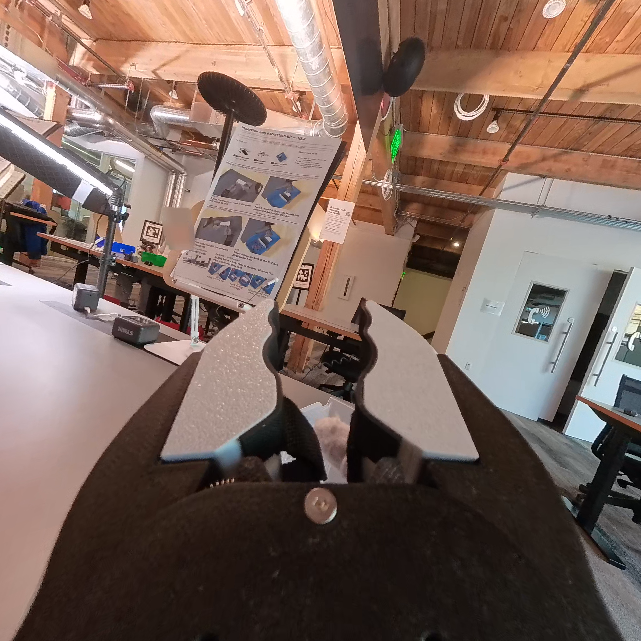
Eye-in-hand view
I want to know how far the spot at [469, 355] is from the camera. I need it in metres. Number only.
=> 4.272
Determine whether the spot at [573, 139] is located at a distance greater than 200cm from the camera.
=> yes
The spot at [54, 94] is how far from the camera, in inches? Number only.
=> 153.9
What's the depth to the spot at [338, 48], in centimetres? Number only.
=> 270.2
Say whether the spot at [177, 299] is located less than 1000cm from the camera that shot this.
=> yes
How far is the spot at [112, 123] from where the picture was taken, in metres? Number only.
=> 4.111
